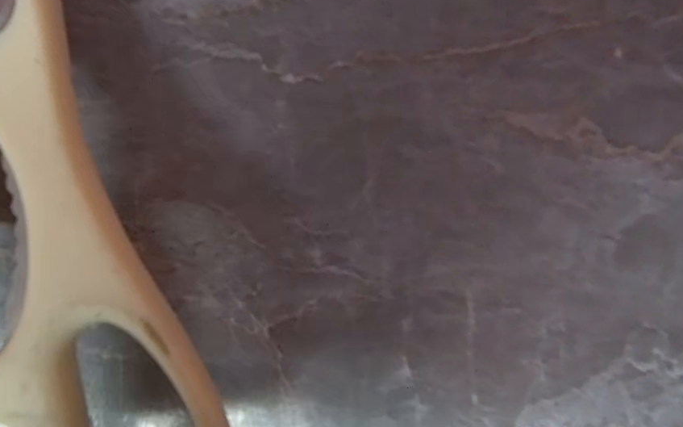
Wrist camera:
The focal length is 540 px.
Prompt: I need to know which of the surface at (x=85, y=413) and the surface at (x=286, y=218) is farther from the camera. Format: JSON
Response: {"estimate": "surface at (x=286, y=218)"}

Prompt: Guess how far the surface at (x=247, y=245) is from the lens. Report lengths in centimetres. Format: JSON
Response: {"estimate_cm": 11.6}

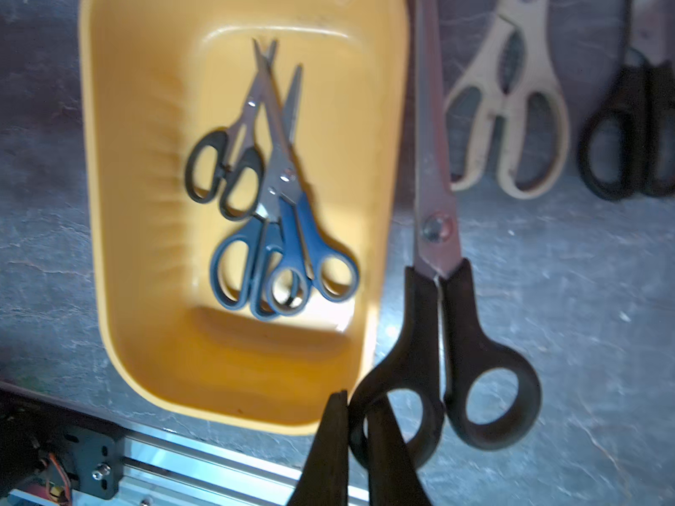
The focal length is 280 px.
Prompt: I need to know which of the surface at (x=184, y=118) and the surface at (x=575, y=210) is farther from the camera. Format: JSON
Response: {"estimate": "surface at (x=184, y=118)"}

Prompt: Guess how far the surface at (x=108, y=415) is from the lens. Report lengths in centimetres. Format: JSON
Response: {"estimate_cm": 28.5}

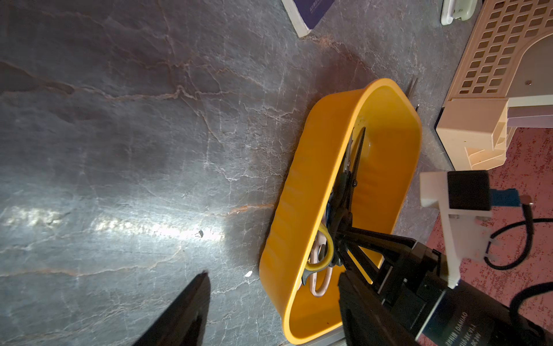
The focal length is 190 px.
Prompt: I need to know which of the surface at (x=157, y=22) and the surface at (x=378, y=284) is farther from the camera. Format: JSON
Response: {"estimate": "surface at (x=378, y=284)"}

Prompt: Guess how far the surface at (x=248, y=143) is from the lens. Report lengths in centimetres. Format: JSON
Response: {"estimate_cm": 17.5}

